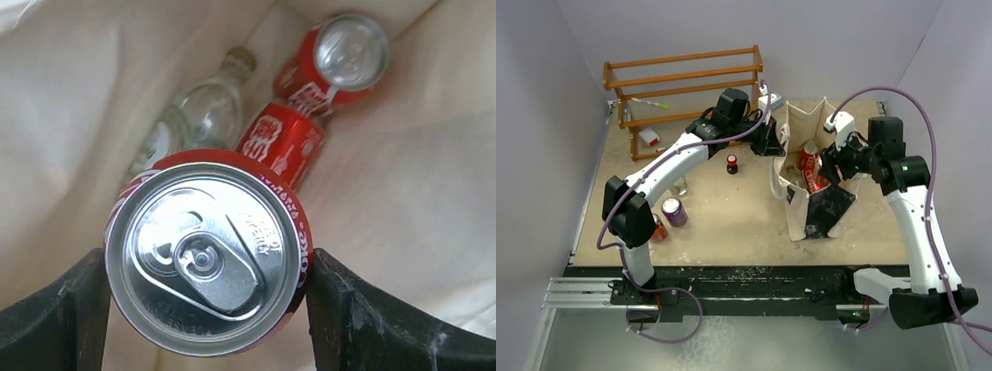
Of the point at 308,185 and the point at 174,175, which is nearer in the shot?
the point at 174,175

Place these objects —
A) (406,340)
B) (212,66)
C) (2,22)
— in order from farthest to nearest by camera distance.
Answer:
(212,66)
(2,22)
(406,340)

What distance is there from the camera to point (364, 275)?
0.26 meters

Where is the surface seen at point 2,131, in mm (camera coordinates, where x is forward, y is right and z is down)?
(204, -119, -26)

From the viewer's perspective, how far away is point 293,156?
0.36 meters

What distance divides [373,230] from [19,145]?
212 mm

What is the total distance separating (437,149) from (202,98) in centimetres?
18.3

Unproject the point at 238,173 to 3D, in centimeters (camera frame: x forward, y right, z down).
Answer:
(12.1, -0.3, -0.3)

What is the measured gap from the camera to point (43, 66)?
0.22 metres

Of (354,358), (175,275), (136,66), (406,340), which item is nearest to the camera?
(406,340)

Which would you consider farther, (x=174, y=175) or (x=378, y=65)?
(x=378, y=65)

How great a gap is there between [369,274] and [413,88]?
0.461 feet

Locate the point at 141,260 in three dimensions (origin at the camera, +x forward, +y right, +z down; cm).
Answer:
(11.8, -3.0, 2.1)

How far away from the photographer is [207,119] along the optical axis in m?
0.36

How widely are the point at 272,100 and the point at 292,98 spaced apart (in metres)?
0.02

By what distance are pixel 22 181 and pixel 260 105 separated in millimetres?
222

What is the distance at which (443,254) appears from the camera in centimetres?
22.5

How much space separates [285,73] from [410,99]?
0.356 ft

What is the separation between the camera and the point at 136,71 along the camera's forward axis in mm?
314

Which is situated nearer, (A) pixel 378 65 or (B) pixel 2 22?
(B) pixel 2 22

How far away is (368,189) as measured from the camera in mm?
319

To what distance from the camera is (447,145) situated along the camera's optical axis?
0.851ft

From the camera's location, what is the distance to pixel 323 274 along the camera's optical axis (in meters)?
0.12
